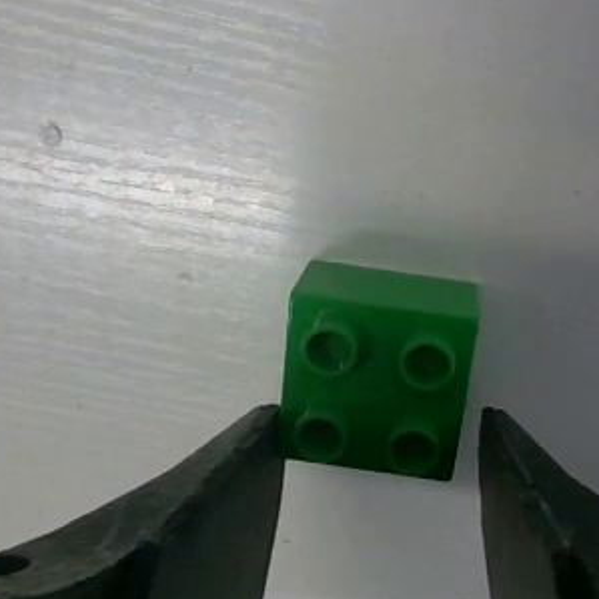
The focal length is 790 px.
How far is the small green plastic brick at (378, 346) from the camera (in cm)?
13.7
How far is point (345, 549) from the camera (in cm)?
17.1
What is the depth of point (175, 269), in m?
0.145
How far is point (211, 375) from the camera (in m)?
0.154
